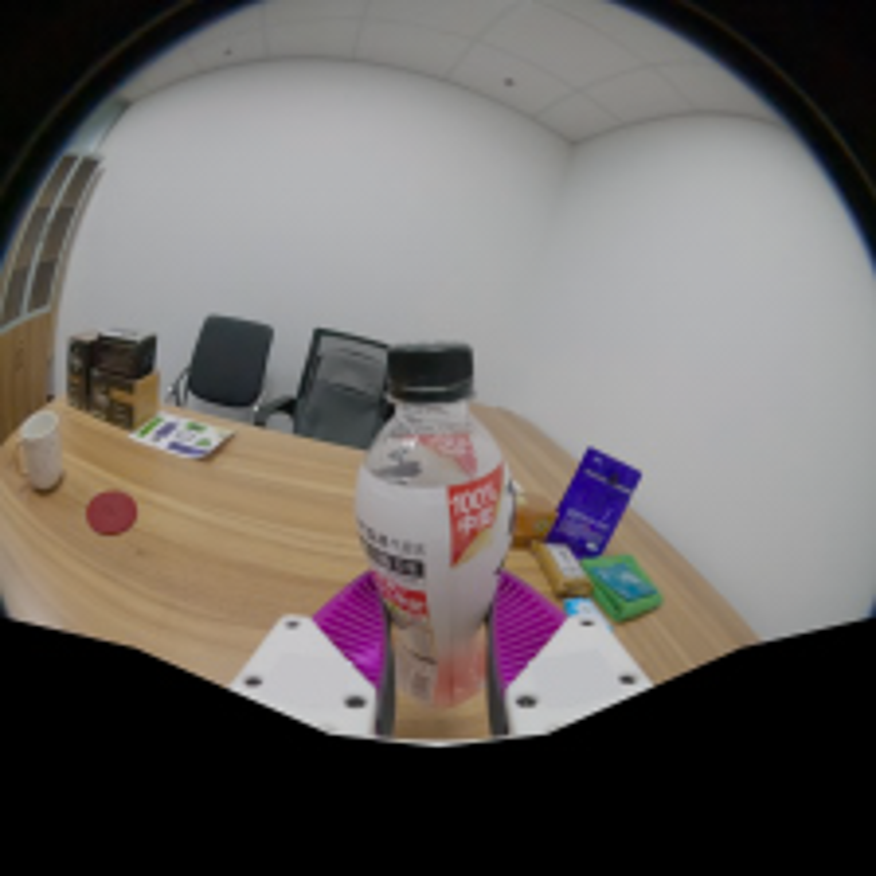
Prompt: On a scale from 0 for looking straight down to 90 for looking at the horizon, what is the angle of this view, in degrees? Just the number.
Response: 72

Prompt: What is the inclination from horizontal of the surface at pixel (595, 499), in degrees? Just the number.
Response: 82

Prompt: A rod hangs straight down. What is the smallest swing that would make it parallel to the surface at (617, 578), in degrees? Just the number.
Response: 84

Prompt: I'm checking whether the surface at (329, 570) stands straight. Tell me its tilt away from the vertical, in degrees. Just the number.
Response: 90

